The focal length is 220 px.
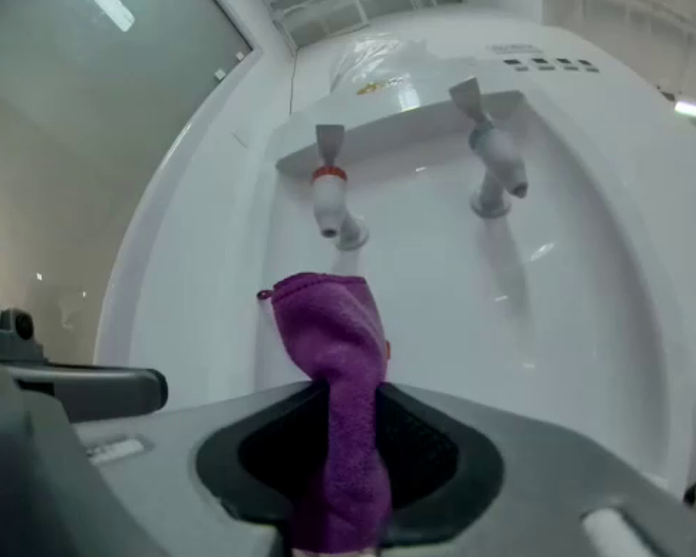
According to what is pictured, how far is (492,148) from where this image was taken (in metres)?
0.096

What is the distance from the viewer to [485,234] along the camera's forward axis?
132 mm

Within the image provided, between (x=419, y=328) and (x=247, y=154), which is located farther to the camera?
(x=247, y=154)

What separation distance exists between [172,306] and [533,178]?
704 millimetres

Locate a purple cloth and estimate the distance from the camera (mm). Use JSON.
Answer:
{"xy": [340, 395], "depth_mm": 93}

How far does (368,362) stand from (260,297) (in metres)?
0.096

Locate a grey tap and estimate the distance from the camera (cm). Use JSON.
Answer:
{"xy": [495, 178], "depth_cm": 10.2}

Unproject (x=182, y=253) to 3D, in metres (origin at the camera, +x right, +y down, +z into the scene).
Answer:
(-0.463, -0.068, 0.522)

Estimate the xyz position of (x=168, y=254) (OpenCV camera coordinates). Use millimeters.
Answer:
(-480, -60, 483)

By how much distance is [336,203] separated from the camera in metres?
0.128

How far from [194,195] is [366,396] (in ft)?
2.493

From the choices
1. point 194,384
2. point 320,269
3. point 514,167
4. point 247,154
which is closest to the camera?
point 514,167

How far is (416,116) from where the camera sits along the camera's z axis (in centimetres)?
15.6

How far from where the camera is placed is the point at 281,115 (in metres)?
0.845

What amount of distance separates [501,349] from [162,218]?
731 mm

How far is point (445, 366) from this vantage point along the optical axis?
0.383 ft

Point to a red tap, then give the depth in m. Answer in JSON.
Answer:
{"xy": [332, 200], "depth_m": 0.128}

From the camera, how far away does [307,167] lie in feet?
0.667

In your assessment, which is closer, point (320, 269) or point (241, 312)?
point (241, 312)

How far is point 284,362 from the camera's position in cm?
15.2
